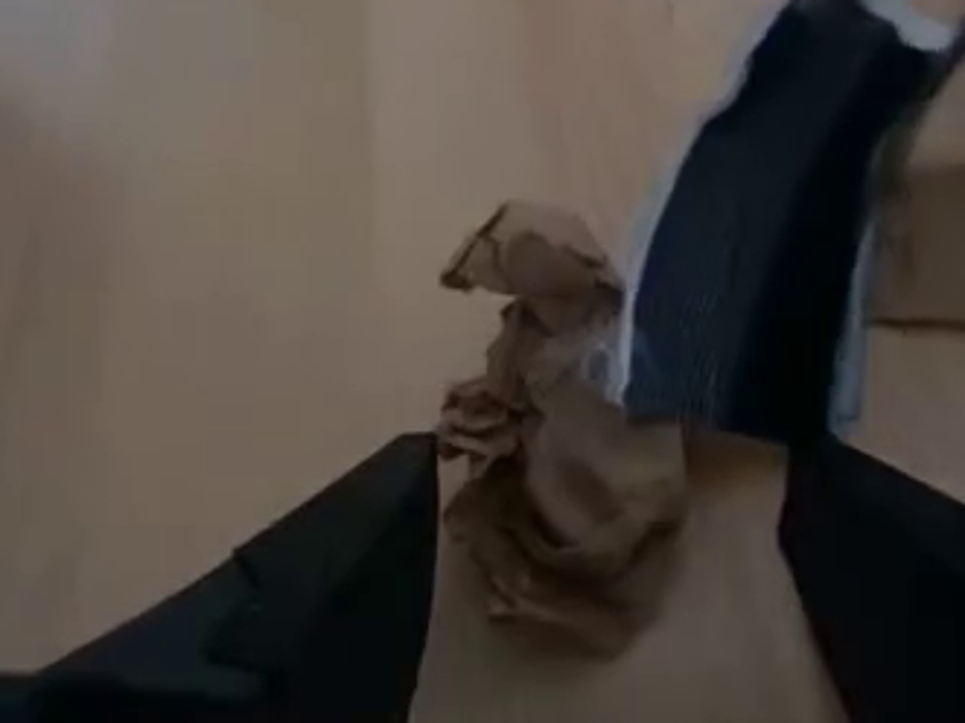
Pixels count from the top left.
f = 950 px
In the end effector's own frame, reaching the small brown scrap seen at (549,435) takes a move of 1 cm to the left, 1 cm up and 0 cm back.
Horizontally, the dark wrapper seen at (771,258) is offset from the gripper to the right.
